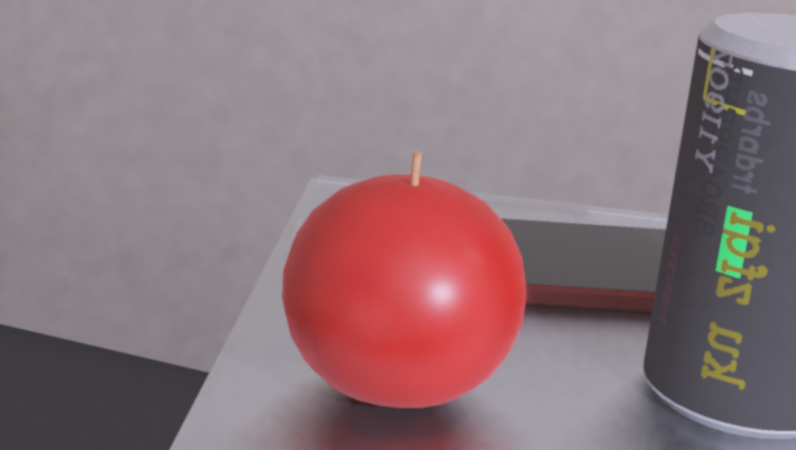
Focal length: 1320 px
<question>Point (x=219, y=389) — depth? (Unit: cm) Answer in JSON.</question>
<answer>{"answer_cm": 41.2}</answer>
<question>How far is point (x=450, y=397) from where the picture was taken? (Unit: cm) Answer in JSON.</question>
<answer>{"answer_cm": 39.6}</answer>
<question>Between point (x=301, y=215) and point (x=666, y=396), which is nearer the lens? Answer in JSON.</question>
<answer>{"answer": "point (x=666, y=396)"}</answer>
<question>Point (x=790, y=267) and point (x=249, y=145): which is further from the camera? Answer in JSON.</question>
<answer>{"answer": "point (x=249, y=145)"}</answer>
<question>i need the depth for point (x=696, y=305)
(Unit: cm) Answer in JSON.</question>
<answer>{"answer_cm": 40.6}</answer>
<question>how far is it point (x=790, y=267) to point (x=696, y=305)
(Unit: cm) Answer in JSON.</question>
<answer>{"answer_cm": 3.2}</answer>
